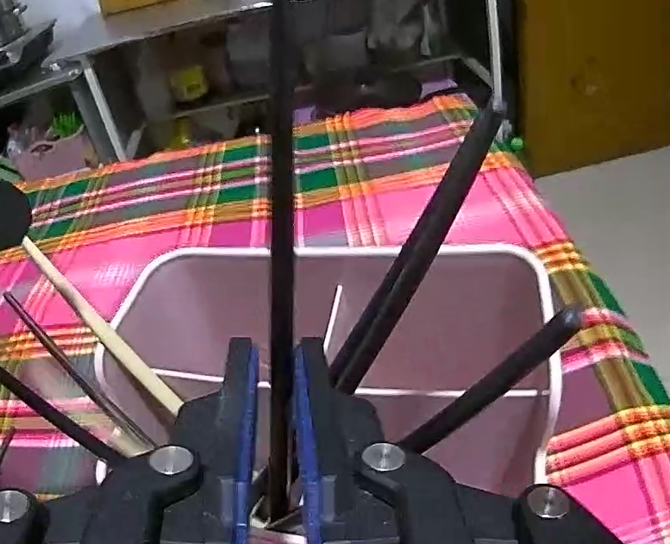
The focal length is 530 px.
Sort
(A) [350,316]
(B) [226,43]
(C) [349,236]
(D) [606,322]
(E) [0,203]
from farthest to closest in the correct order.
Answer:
(B) [226,43]
(C) [349,236]
(D) [606,322]
(A) [350,316]
(E) [0,203]

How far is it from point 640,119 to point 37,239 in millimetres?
1776

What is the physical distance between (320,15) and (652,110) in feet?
3.823

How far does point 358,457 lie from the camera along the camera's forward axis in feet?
0.269

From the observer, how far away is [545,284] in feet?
0.533

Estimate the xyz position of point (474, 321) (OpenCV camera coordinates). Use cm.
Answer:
(5.3, 1.9, 19.5)

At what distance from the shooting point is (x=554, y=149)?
1545 millimetres

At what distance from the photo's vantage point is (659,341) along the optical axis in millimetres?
1093

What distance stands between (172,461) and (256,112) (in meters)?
1.605

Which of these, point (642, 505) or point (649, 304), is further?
point (649, 304)

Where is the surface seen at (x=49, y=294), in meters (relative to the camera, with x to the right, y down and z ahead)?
(-0.241, 0.023, 0.406)

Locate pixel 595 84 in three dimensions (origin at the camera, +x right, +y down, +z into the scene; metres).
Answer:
(0.817, -0.546, 1.422)

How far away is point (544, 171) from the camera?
1593 millimetres

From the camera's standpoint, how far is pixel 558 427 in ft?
0.853

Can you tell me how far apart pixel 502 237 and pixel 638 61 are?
147.2cm

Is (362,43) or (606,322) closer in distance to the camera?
(606,322)

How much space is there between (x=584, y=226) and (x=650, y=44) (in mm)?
648

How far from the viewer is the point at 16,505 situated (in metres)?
0.062

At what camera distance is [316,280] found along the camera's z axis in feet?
0.660

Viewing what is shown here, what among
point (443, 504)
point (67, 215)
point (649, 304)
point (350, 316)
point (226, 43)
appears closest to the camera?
point (443, 504)

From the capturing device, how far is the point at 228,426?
88 mm

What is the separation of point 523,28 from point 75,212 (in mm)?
1253

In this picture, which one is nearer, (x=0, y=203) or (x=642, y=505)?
(x=0, y=203)
